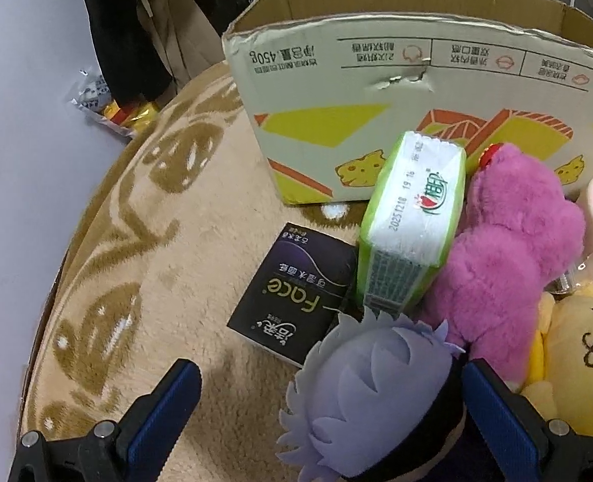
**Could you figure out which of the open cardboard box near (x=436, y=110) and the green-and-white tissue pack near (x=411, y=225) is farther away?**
The open cardboard box lies farther out.

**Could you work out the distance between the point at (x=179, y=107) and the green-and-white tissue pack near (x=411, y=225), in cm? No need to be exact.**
approx 38 centimetres

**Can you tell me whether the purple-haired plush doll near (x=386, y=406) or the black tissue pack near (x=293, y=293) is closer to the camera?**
Closer: the purple-haired plush doll

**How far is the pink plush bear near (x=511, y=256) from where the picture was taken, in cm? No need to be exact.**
Its depth is about 10 centimetres.

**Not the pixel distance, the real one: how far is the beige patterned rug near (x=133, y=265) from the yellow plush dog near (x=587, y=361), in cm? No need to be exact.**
Looks like 29 centimetres.

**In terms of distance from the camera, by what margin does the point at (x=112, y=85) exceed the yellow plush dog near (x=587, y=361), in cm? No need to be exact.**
The point at (x=112, y=85) is farther by 66 centimetres.

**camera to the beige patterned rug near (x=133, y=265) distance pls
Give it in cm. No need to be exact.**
The beige patterned rug near (x=133, y=265) sits about 22 centimetres away.

